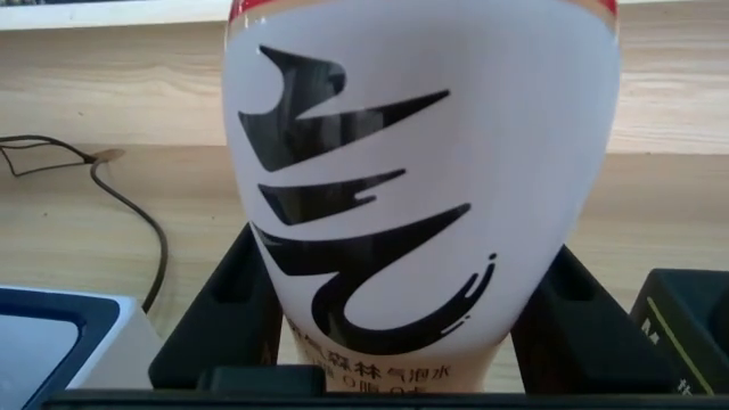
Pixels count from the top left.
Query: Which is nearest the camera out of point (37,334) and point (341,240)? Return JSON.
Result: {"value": "point (341,240)"}
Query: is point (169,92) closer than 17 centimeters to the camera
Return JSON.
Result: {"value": false}
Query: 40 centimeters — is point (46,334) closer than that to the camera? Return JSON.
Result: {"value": true}
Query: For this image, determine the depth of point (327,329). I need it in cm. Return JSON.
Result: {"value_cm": 7.8}
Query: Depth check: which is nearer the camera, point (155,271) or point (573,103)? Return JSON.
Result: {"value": "point (573,103)"}
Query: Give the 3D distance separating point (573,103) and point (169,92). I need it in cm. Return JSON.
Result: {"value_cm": 46.6}
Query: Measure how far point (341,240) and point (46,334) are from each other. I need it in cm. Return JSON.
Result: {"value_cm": 15.5}
